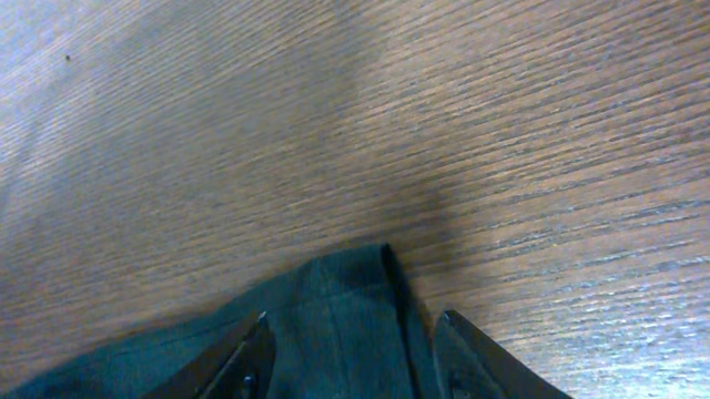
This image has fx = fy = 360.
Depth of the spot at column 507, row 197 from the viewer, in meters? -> approximately 0.105 m
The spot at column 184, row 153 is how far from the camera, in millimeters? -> approximately 149 mm
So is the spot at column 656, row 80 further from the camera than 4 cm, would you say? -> yes
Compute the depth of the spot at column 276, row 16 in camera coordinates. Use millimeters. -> approximately 141 mm
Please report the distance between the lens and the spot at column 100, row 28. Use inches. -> approximately 6.9 in
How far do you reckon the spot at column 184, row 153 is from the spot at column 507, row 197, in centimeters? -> approximately 12.4 cm
